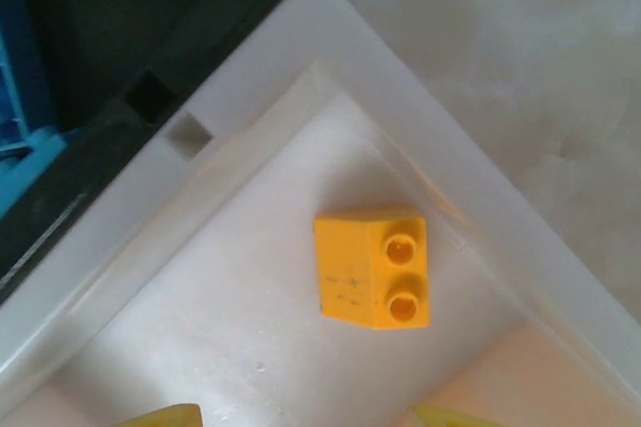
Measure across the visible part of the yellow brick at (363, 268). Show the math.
Actual span ≈ 3.5 cm
Opposite edges: (318, 271), (426, 266)
Apparent span = sqrt((426 - 318)^2 + (271 - 266)^2) = 108 px
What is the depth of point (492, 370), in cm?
16.8
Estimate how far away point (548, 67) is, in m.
0.152
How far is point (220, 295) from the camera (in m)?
0.174
